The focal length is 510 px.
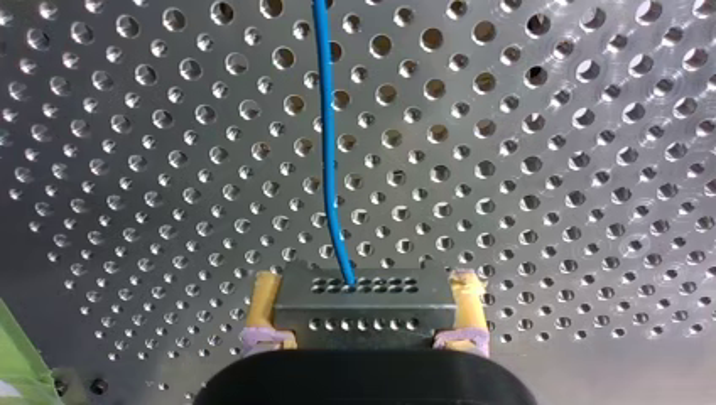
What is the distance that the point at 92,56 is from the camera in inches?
8.32

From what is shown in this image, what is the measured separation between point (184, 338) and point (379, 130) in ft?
0.590

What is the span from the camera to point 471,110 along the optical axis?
21.5cm

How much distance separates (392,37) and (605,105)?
9.2 cm

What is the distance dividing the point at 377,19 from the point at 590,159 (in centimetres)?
11.1

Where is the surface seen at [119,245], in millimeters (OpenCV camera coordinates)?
(-126, 15, 268)

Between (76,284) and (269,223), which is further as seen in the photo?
(76,284)

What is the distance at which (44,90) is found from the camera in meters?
0.221

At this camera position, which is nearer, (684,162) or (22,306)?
(684,162)

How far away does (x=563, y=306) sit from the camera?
27.3 centimetres

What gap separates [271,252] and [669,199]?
19.2 cm

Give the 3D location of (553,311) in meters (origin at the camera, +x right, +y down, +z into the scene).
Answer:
(0.104, 0.051, 0.276)

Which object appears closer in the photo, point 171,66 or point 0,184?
point 171,66

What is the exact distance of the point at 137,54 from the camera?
21.0cm

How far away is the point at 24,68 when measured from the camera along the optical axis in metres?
0.216

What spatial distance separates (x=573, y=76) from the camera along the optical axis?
20.4 cm

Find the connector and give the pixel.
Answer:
(367, 311)

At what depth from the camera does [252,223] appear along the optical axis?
0.256 meters
